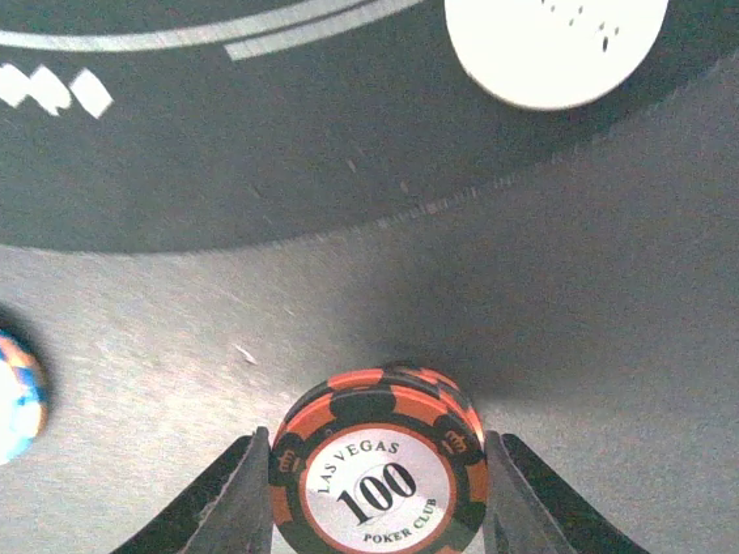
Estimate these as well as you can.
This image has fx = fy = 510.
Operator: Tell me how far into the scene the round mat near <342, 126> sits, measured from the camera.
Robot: 0.121 meters
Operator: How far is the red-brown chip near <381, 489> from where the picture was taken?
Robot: 0.086 meters
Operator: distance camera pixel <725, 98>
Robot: 0.118 meters
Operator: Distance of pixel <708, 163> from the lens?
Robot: 0.121 meters
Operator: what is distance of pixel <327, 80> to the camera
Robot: 0.120 meters
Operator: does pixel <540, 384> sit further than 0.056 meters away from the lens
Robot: yes
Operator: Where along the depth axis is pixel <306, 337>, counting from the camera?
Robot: 0.132 meters
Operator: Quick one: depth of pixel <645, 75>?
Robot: 0.116 meters
